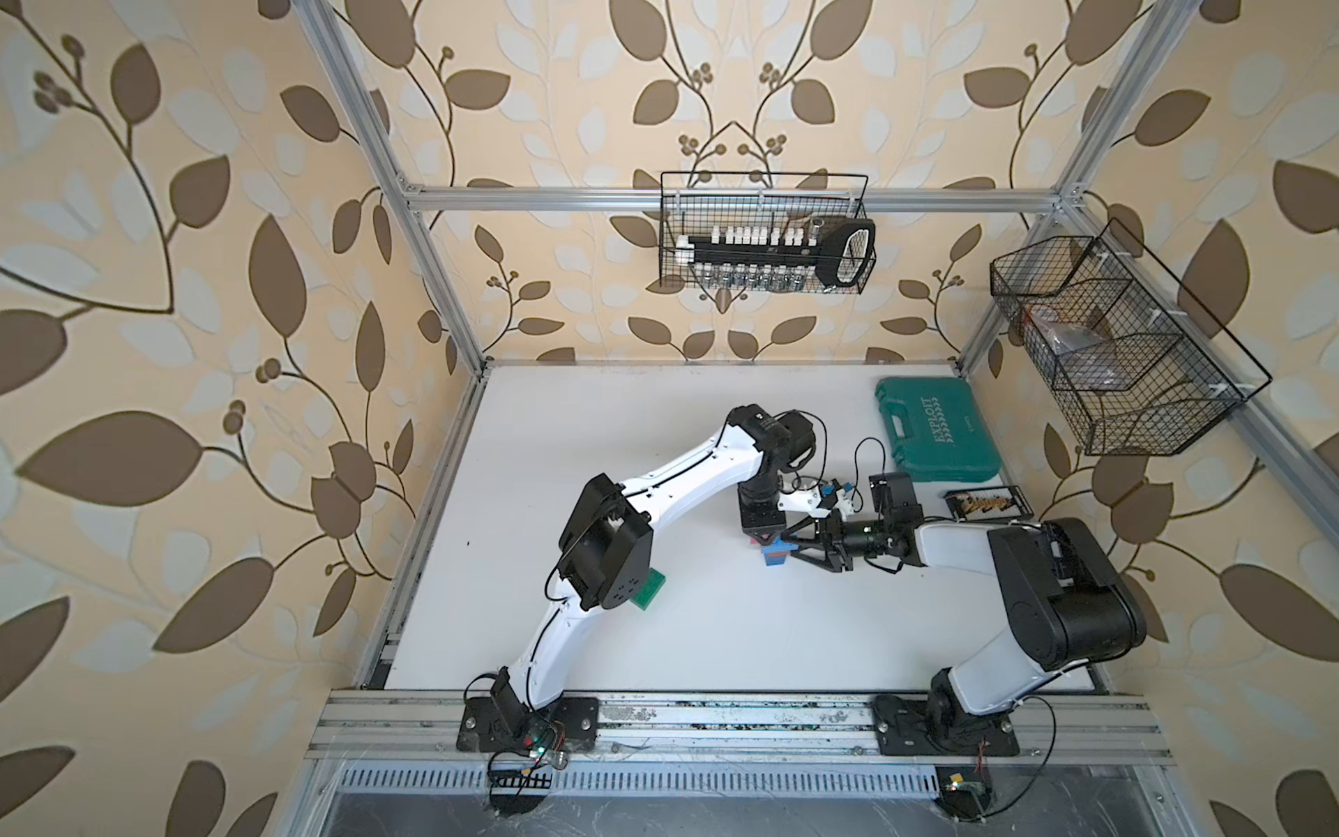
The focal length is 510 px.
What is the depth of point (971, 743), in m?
0.685
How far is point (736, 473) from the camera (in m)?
0.615
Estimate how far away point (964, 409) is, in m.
1.085
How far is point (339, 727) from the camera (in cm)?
76.9
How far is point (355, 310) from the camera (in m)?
0.842
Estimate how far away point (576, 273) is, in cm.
106.9
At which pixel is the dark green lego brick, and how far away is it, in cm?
(653, 582), 88.2 cm
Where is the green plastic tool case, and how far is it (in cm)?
(938, 430), 103.6 cm
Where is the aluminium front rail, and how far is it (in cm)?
(342, 728), 76.5 cm
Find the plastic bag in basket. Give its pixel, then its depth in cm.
(1083, 357), 71.0 cm
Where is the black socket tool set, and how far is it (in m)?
(827, 252), 0.848 m
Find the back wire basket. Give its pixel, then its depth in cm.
(692, 204), 92.6 cm
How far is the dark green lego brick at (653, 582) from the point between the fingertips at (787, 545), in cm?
23.7
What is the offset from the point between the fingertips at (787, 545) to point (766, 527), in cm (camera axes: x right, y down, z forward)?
-5.3, -5.7, -12.6
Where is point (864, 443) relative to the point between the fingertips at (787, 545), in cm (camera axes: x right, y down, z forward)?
13.0, -17.4, -0.9
